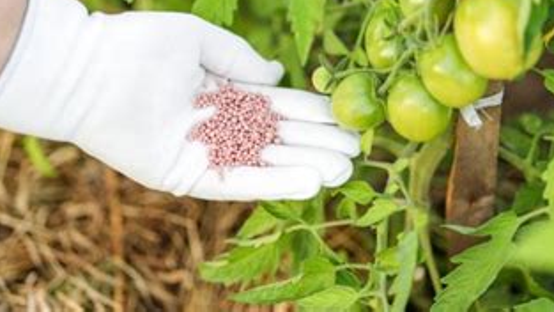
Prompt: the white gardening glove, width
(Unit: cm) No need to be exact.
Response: 11

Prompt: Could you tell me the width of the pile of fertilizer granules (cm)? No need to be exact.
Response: 5

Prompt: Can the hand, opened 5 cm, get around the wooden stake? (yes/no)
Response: yes

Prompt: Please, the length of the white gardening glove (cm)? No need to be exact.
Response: 24

